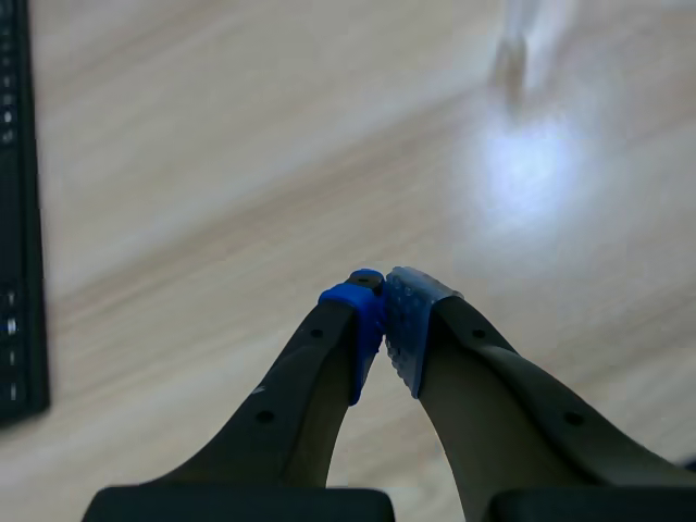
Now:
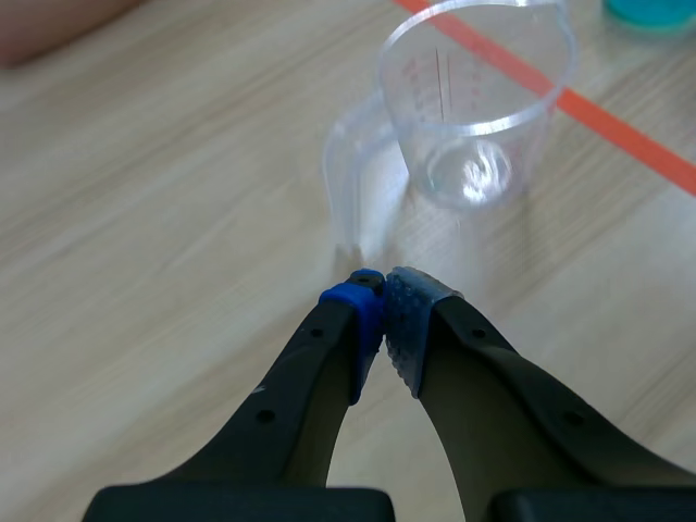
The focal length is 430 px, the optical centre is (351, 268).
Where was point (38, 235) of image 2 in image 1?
[198, 26]
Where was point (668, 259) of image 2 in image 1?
out of view
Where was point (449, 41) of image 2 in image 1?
out of view
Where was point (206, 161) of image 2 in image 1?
out of view
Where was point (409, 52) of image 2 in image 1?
out of view
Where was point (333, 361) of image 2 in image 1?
on the gripper
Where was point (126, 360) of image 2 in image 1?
[274, 143]
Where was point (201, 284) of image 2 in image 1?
[352, 80]
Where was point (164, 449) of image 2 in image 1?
[304, 222]
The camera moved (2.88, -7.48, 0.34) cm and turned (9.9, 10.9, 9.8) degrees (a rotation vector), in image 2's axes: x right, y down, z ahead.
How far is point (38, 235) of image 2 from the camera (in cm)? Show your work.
Same point in image 1: (198, 26)
Lens distortion: small
With the camera's turn undone = (198, 26) rotated by (-9.9, -10.9, -9.8) degrees = (79, 134)
Parallax in y = 134 - 235 = -101 px
Pixels from centre = 134 - 268 = -134 px
Depth = (focal length * move down - pixels from centre * move ahead) / parallax = (430 * (-7.48) - (-134) * 0.34) / (-101) = (-3216.4 - (-45.56)) / (-101) = -3170.84 / (-101) = 31.4 cm
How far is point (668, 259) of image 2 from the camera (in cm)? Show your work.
Same point in image 1: out of view, so can't triangulate
Depth by eye ~ 24.3 cm
